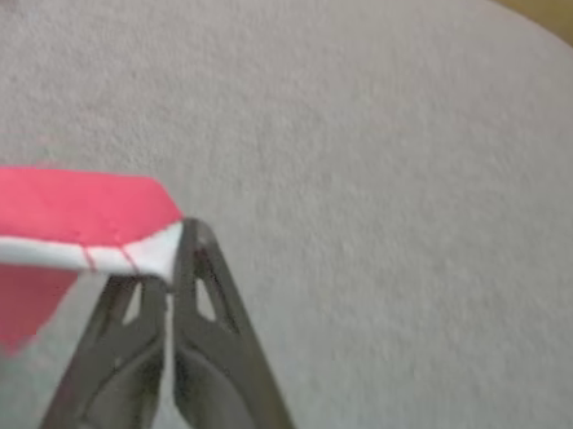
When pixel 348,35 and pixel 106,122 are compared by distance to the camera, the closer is pixel 106,122.
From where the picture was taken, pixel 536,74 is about 42.0 cm away.
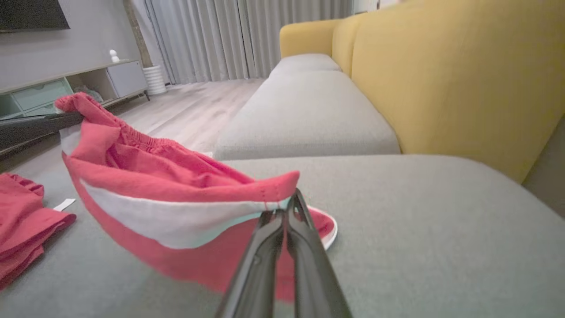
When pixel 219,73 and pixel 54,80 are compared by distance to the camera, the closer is pixel 54,80.
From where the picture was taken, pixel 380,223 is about 29.9 cm away.
